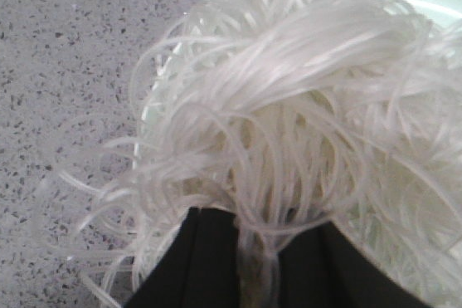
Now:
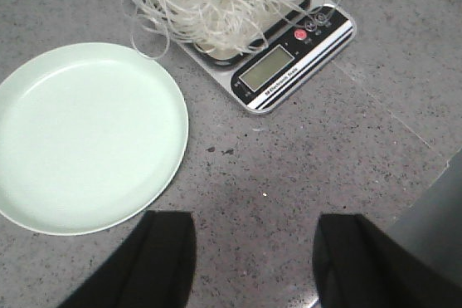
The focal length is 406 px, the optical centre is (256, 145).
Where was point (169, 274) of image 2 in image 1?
on the gripper
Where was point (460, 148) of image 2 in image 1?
out of view
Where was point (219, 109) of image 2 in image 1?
out of view
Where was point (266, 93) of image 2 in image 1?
out of view
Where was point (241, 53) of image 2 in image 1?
out of view
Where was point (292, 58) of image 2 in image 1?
out of view
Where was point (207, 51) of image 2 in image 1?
out of view
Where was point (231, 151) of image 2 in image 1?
out of view
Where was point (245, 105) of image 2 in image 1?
out of view
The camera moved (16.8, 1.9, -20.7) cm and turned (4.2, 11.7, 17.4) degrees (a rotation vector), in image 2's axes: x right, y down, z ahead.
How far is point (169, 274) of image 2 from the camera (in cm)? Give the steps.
Match in image 1: it moves with the camera, so can't triangulate
Depth by eye ≈ 8.6 cm
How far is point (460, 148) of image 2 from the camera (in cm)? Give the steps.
Match in image 1: out of view, so can't triangulate
Depth by eye ≈ 38.3 cm
